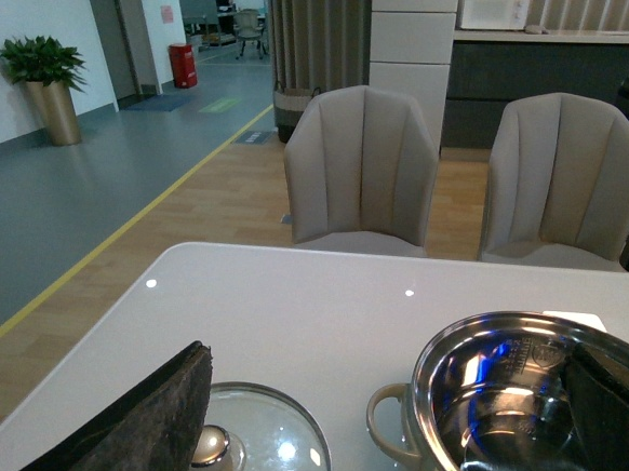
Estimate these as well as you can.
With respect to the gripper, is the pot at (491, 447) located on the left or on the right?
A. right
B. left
A.

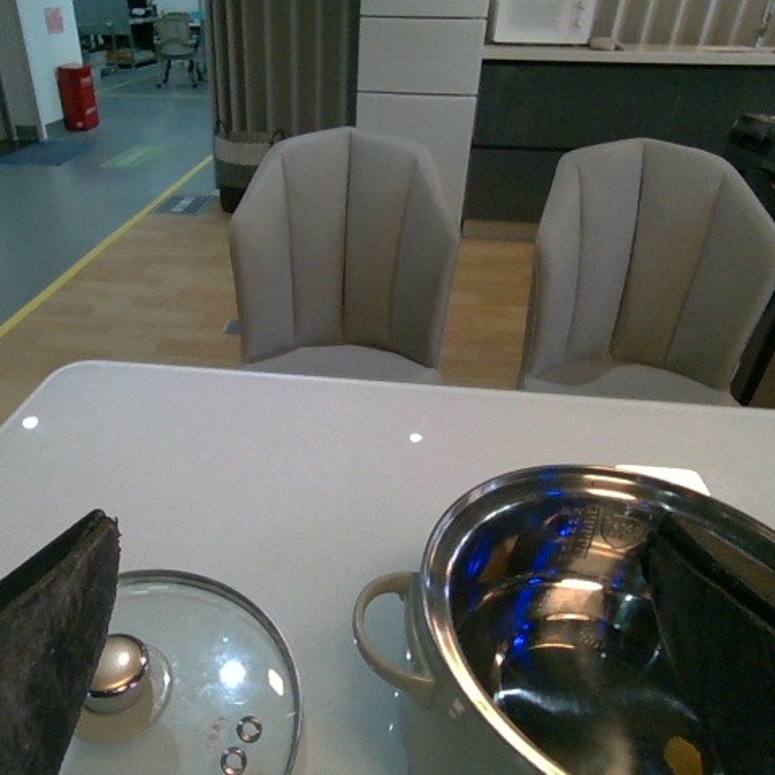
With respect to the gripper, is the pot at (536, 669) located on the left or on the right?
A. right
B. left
A.

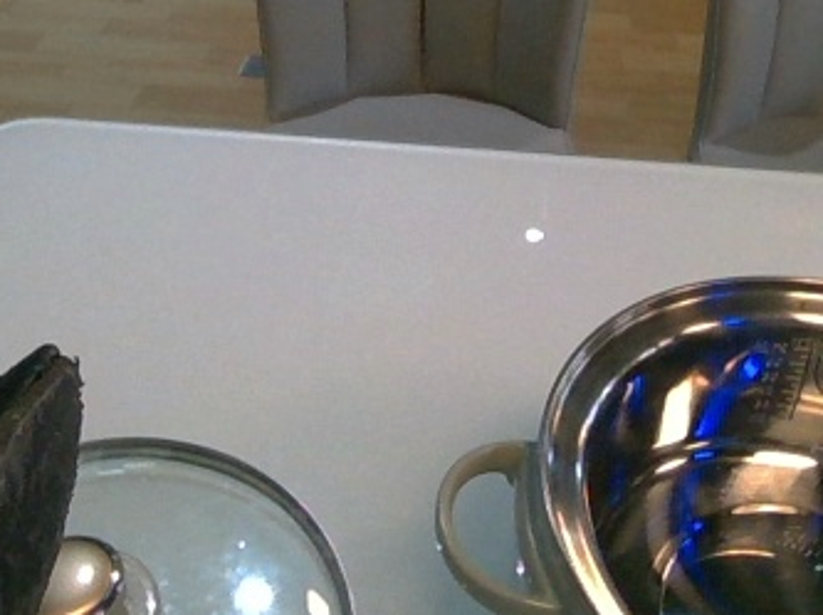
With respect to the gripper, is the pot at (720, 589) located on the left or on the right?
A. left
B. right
B.

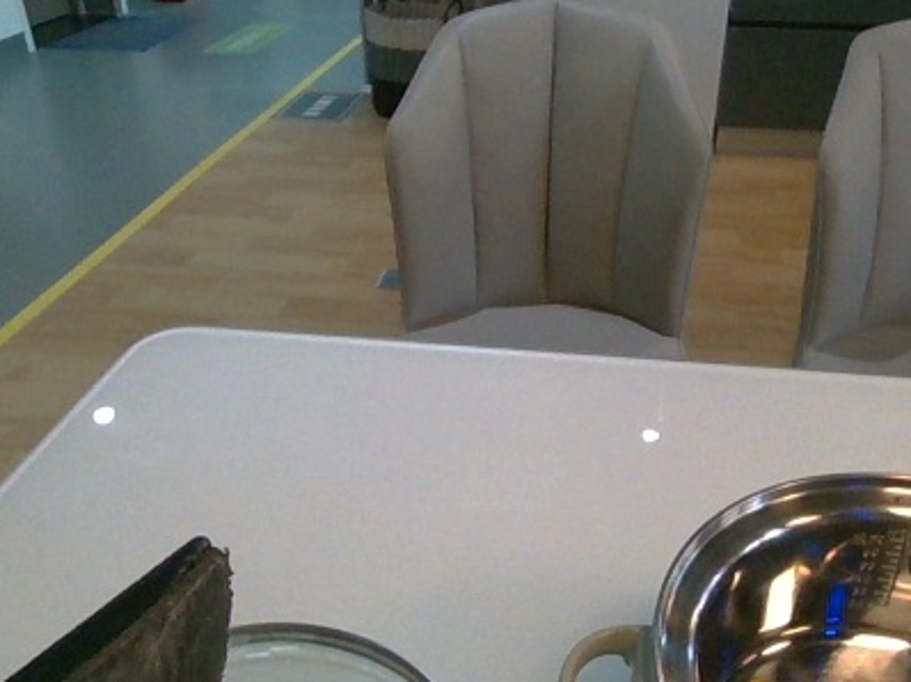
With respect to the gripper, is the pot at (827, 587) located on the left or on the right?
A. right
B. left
A.

